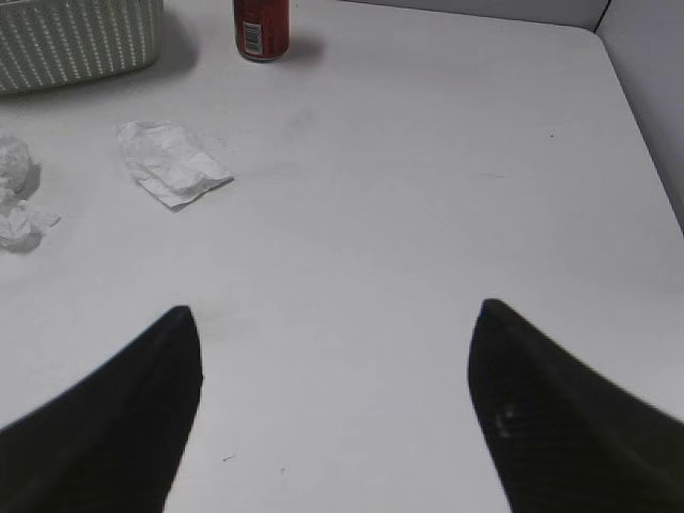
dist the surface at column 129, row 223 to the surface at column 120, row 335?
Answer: Roughly 9.1 cm.
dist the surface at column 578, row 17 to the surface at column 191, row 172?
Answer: Roughly 47.2 cm.
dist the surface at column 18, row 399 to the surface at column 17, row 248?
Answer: Roughly 11.3 cm.
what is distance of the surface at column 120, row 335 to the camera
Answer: Depth: 33.1 cm.
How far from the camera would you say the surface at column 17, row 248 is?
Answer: About 36.5 cm from the camera.
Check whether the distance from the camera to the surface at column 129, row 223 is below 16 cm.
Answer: No
